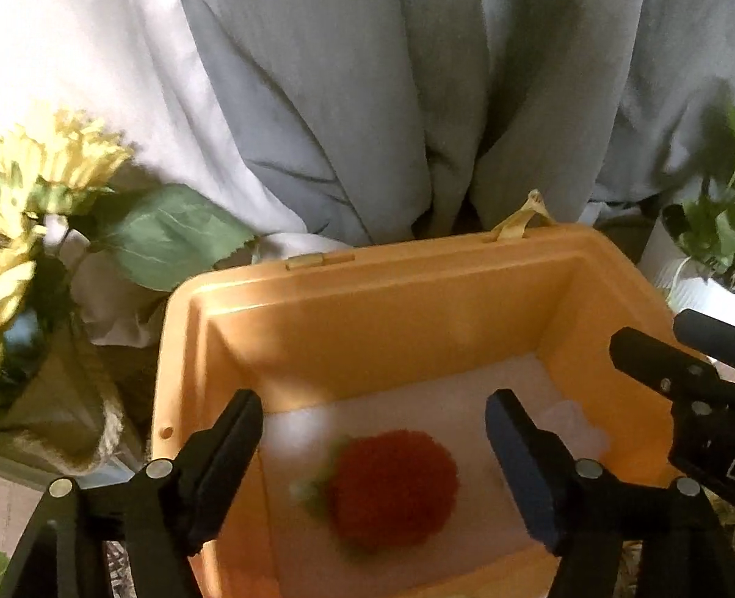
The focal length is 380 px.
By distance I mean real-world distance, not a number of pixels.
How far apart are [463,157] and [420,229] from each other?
76mm

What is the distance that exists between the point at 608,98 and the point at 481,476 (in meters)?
0.294

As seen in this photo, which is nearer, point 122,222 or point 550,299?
point 122,222

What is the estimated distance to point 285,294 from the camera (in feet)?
0.675

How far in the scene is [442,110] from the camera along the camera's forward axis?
244mm

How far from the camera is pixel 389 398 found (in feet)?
0.967

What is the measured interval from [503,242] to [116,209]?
0.242 m

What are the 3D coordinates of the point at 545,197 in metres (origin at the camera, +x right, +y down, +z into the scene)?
(0.144, -0.082, 0.272)

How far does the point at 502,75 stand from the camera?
0.236 m

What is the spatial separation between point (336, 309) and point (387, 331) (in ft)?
0.139

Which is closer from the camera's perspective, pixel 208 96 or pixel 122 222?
pixel 122 222

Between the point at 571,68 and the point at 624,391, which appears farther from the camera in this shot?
the point at 624,391

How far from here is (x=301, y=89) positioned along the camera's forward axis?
212 mm

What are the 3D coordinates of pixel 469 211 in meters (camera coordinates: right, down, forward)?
(0.094, -0.081, 0.331)

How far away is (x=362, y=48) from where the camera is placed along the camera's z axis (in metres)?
0.182

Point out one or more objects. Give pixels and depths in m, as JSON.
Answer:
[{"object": "orange plastic bin", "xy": [378, 303], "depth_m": 0.225}]

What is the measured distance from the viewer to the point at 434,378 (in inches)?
11.90

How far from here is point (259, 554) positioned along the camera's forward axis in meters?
0.179
